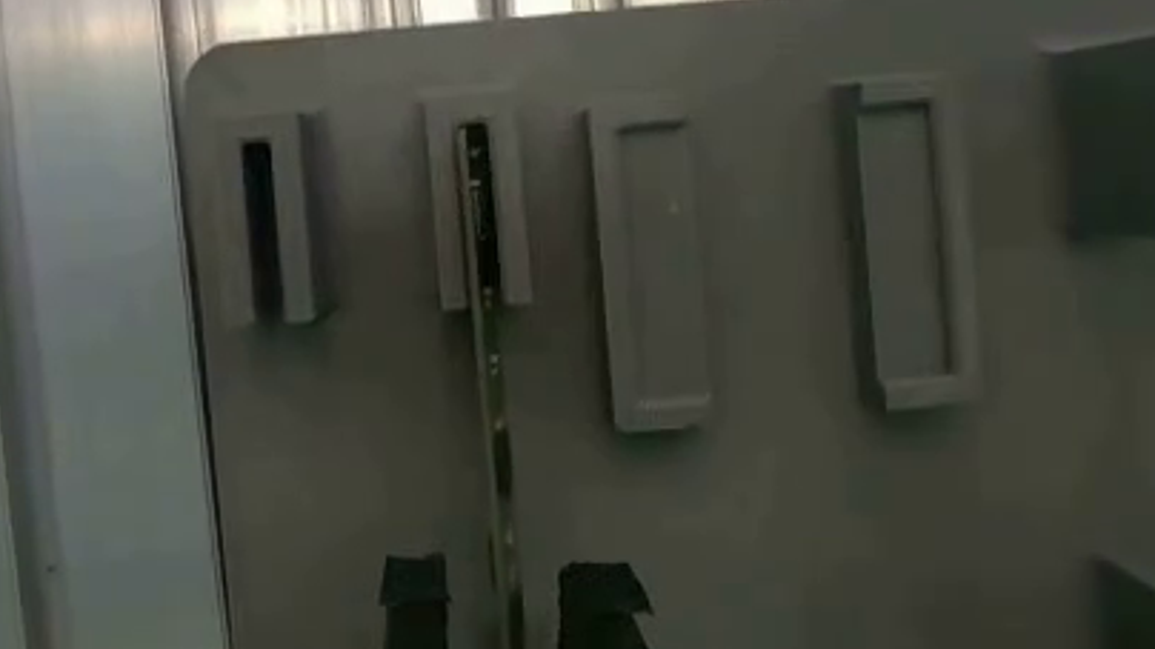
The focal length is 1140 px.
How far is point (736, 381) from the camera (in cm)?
20.8
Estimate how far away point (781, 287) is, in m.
0.21
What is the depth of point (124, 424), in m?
0.22
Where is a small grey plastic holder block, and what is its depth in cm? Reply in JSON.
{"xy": [644, 175], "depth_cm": 20.0}
